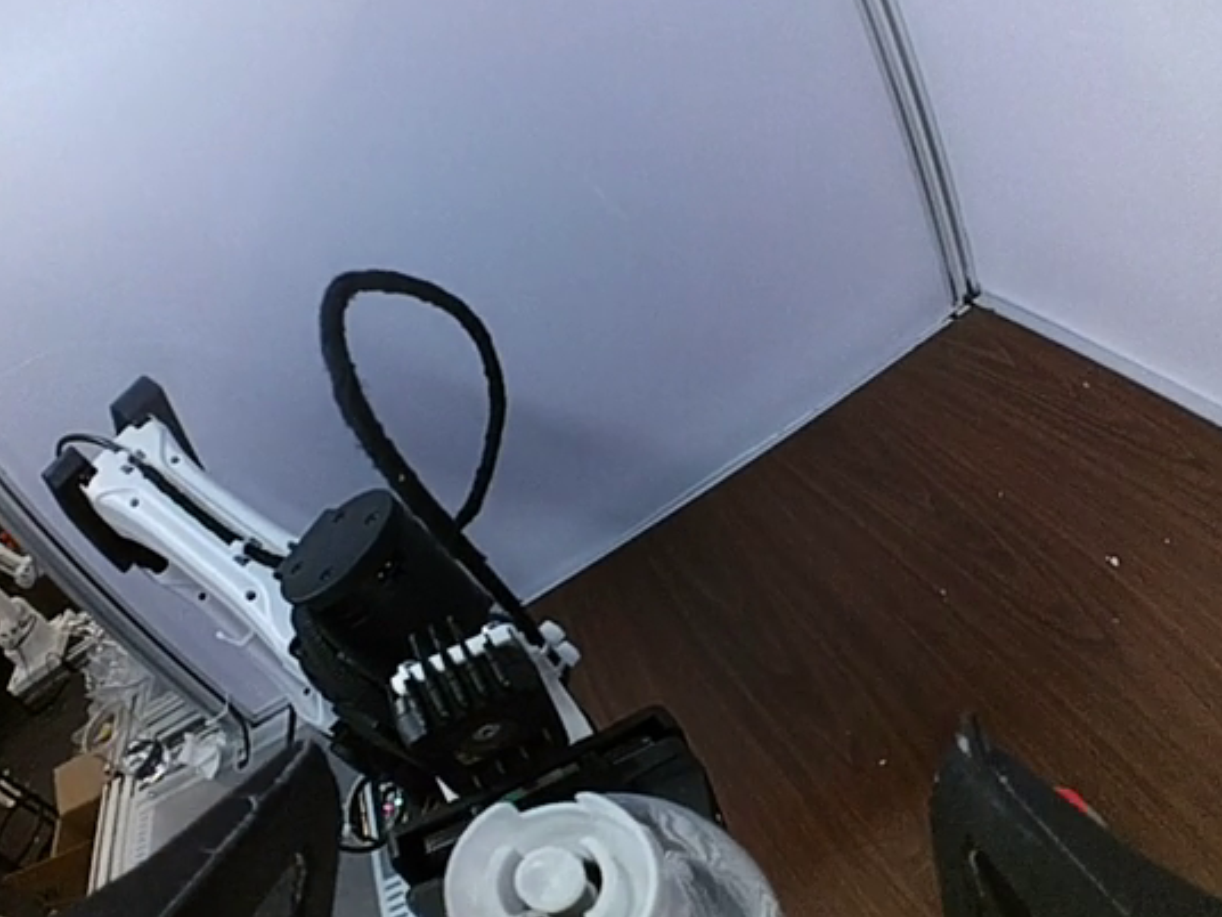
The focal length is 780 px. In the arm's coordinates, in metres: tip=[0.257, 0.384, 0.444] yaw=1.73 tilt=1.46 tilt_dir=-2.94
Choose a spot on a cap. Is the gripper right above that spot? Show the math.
Cap: pixel (550, 870)
Spot straight below the gripper: (662, 818)
Offset right in the picture ≈ -0.016 m
Offset up in the picture ≈ -0.007 m
Picture right, in the arm's axes = (cos(yaw), sin(yaw)) = (cos(1.73), sin(1.73)) = (-0.159, 0.987)
Picture up, in the arm's axes = (-sin(yaw), cos(yaw)) = (-0.987, -0.159)
Move = offset right · picture right + offset up · picture up = -0.016 · (-0.159, 0.987) + (-0.007) · (-0.987, -0.159) = (0.009, -0.015) m
New position = tip + move = (0.257, 0.384) + (0.009, -0.015) = (0.266, 0.369) m
Distance to move = √(0.009² + (-0.015)²) = 0.017 m
Lined up (within 0.02 m)? 0.017 < 0.02, so yes
